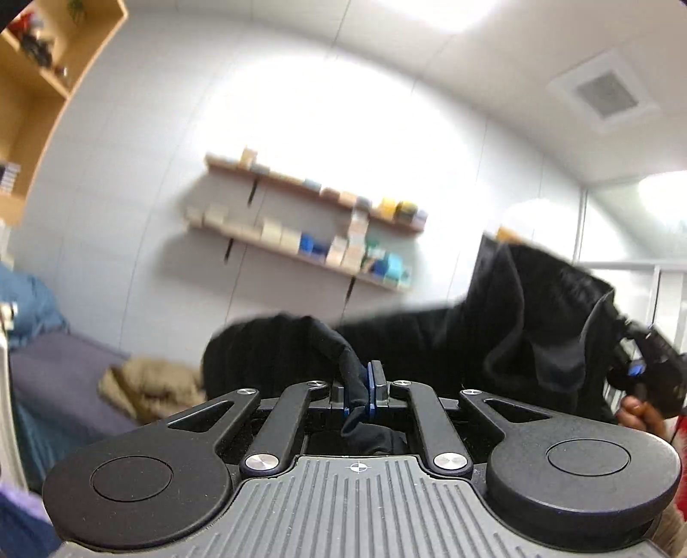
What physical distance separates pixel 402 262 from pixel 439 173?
64.2 cm

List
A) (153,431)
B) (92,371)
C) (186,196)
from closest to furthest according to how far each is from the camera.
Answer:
(153,431)
(92,371)
(186,196)

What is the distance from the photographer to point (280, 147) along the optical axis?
166.8 centimetres

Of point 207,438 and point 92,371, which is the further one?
point 92,371

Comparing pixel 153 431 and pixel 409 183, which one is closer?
pixel 153 431

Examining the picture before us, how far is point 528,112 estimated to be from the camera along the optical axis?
1.803 meters

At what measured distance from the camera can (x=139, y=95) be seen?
141.2cm

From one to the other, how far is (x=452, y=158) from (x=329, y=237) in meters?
0.991

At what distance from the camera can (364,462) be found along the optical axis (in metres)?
0.063

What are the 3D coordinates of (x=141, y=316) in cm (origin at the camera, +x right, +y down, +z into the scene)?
(-114.9, 13.6, 147.0)

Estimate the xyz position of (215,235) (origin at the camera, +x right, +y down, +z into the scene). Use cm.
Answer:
(-73.0, -29.8, 157.8)

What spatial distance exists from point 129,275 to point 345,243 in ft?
3.998

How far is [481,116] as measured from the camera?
6.547 feet

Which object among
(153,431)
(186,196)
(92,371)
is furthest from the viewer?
(186,196)

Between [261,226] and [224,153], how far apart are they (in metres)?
0.491

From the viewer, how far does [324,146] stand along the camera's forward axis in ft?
5.690

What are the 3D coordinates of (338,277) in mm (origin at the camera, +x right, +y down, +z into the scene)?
(-81, -76, 1744)

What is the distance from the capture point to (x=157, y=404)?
107.9 centimetres

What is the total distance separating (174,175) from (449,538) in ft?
6.280

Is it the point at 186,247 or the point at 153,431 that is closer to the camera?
the point at 153,431

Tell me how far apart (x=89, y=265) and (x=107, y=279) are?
166mm

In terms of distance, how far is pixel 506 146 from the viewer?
80.33 inches

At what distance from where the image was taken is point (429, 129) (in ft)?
6.206
